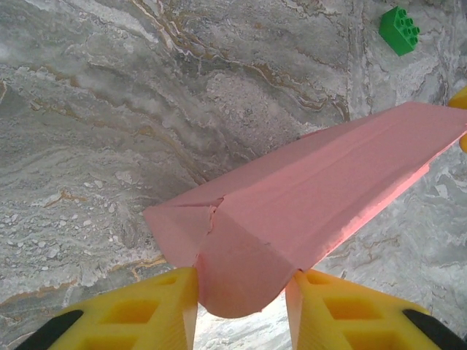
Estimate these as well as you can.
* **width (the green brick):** 0.04 metres.
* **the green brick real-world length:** 0.06 metres.
